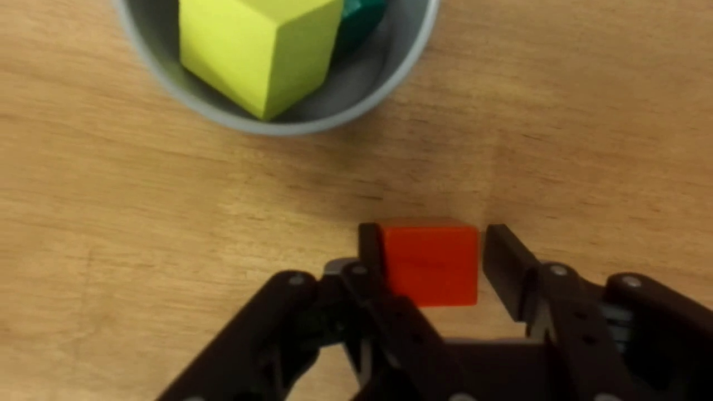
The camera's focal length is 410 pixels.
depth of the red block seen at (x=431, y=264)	14 cm
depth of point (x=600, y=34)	17 cm
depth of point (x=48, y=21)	16 cm
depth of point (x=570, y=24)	17 cm
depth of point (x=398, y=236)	14 cm
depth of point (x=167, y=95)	16 cm
